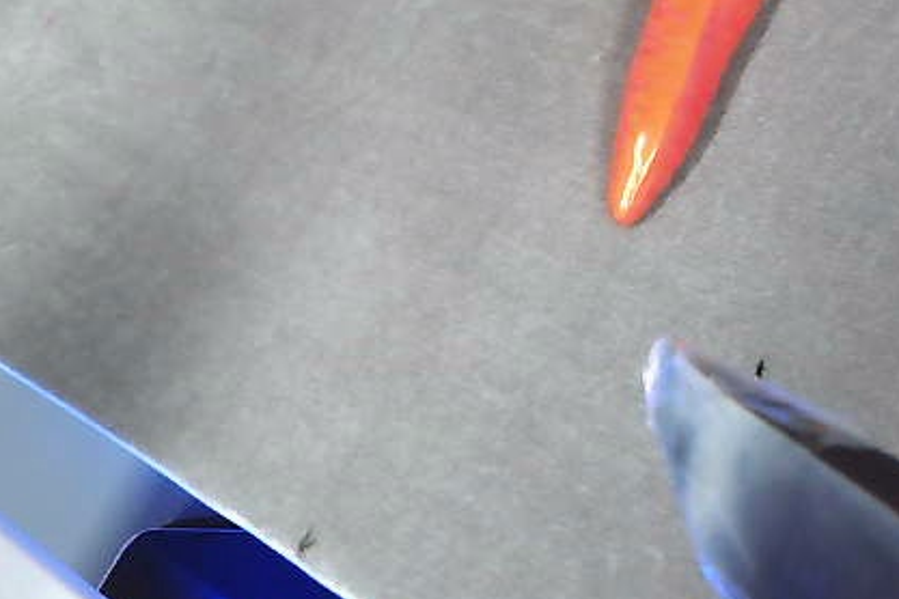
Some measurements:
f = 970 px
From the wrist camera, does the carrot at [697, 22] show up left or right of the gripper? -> right
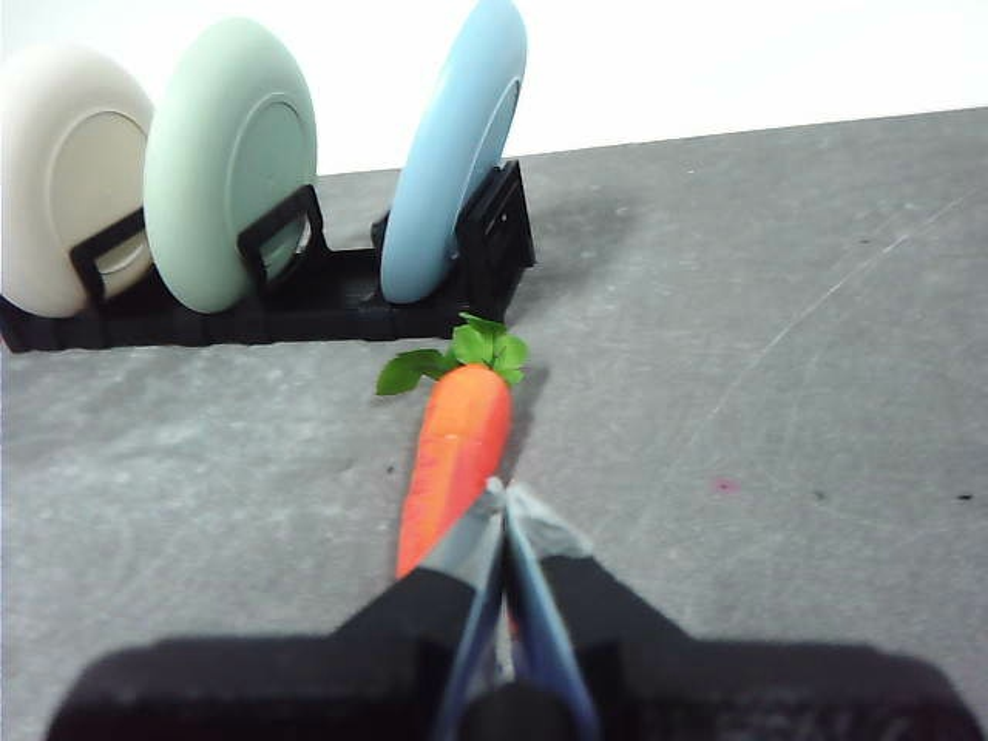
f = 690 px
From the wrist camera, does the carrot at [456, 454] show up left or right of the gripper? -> left
